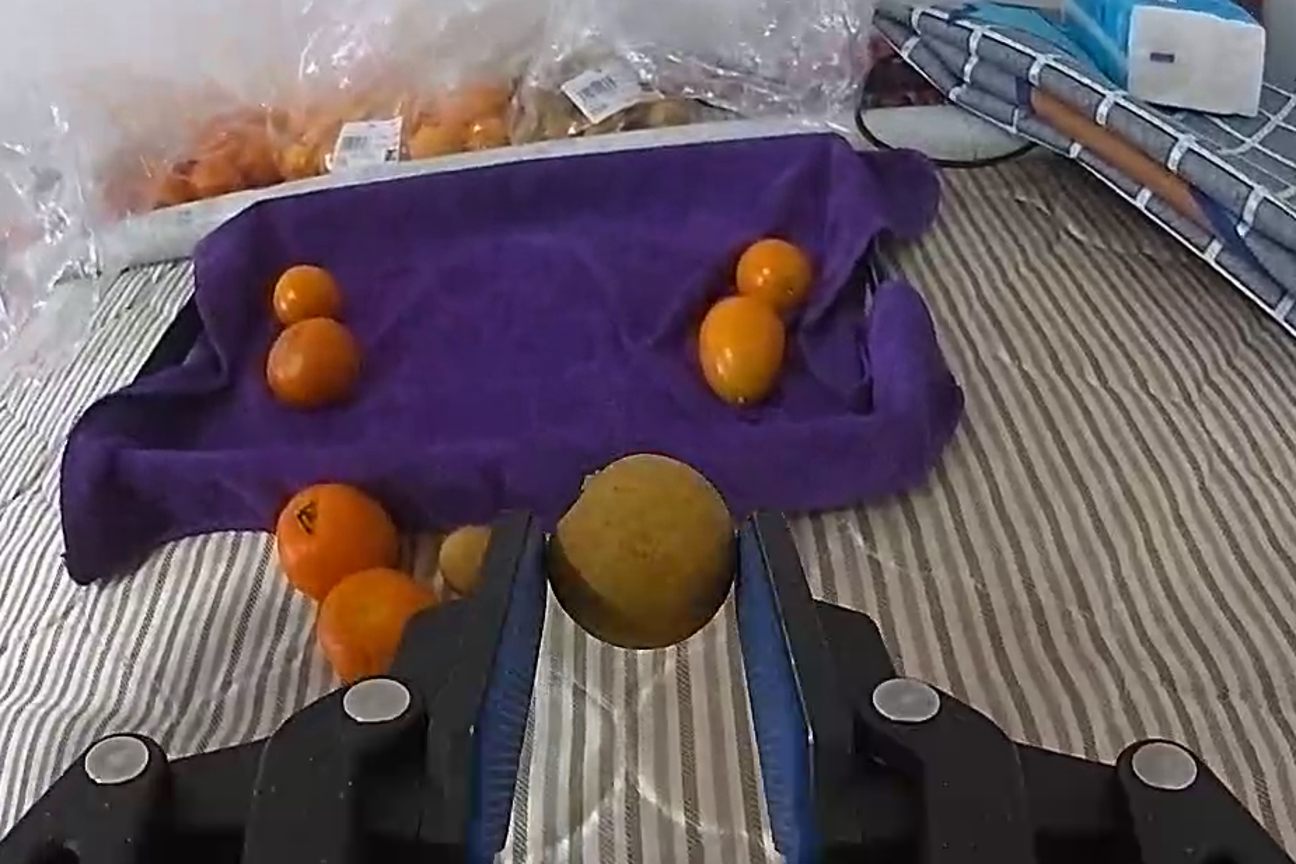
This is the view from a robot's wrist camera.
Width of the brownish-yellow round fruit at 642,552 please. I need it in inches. Approx. 1.0 in
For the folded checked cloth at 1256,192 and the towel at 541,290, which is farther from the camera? The towel
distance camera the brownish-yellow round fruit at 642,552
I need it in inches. Approx. 4.3 in
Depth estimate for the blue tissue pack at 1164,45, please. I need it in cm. Approx. 38.5 cm
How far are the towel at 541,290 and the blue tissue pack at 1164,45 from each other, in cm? Approx. 35.4 cm
